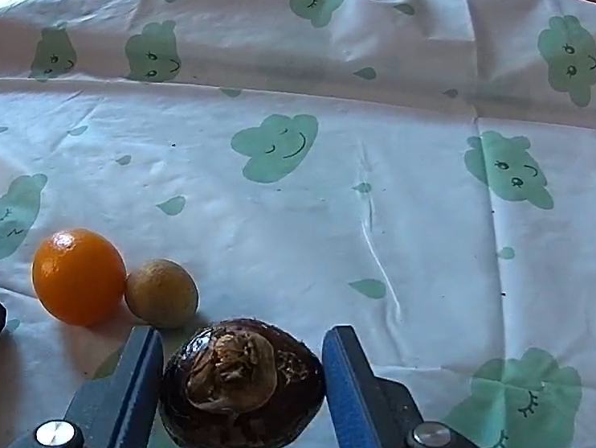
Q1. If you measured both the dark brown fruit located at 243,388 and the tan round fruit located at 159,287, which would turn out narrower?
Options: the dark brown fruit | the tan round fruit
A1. the tan round fruit

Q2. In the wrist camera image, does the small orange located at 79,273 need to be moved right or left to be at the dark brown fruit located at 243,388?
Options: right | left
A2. right

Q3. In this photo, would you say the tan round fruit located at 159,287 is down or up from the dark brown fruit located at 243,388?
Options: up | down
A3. up

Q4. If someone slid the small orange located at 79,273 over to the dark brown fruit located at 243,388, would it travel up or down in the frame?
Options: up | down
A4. down

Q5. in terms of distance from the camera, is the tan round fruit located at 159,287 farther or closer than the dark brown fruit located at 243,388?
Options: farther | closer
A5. farther

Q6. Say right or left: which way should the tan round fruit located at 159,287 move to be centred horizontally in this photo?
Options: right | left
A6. right

